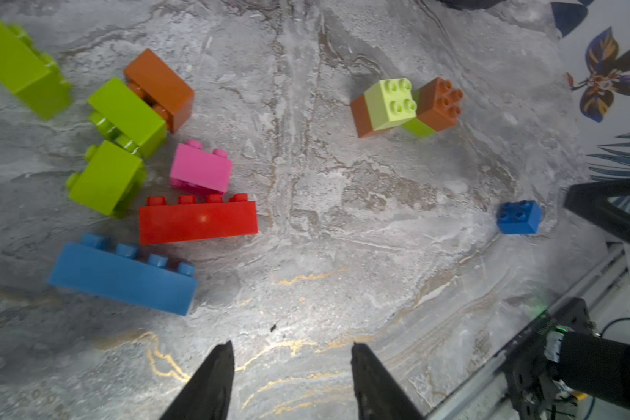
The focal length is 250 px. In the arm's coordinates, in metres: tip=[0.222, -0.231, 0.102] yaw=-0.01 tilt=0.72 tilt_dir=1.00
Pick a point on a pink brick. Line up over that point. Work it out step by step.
Pink brick: at (200, 169)
Spot straight below the gripper: (236, 307)
Error right in the picture ≈ -0.030 m
Error up in the picture ≈ 0.081 m
Picture right, in the arm's axes = (cos(yaw), sin(yaw)) = (cos(-0.01), sin(-0.01)) = (1.000, -0.010)
Picture up, in the arm's axes = (-sin(yaw), cos(yaw)) = (0.010, 1.000)
Move = error right × picture right + error up × picture up = -0.030 × (1.000, -0.010) + 0.081 × (0.010, 1.000) = (-0.029, 0.081) m
Target = tip + move = (0.222, -0.231) + (-0.029, 0.081) = (0.193, -0.150) m
Length of the move = √((-0.029)² + 0.081²) = 0.086 m
Lined up already (within 0.02 m)? 0.086 ≥ 0.02, so no
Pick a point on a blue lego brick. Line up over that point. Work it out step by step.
Blue lego brick: at (104, 274)
Spot straight below the gripper: (236, 307)
Error right in the picture ≈ -0.072 m
Error up in the picture ≈ 0.026 m
Picture right, in the arm's axes = (cos(yaw), sin(yaw)) = (cos(-0.01), sin(-0.01)) = (1.000, -0.010)
Picture up, in the arm's axes = (-sin(yaw), cos(yaw)) = (0.010, 1.000)
Move = error right × picture right + error up × picture up = -0.072 × (1.000, -0.010) + 0.026 × (0.010, 1.000) = (-0.072, 0.027) m
Target = tip + move = (0.222, -0.231) + (-0.072, 0.027) = (0.150, -0.204) m
Length of the move = √((-0.072)² + 0.027²) = 0.077 m
Lined up already (within 0.02 m)? 0.077 ≥ 0.02, so no
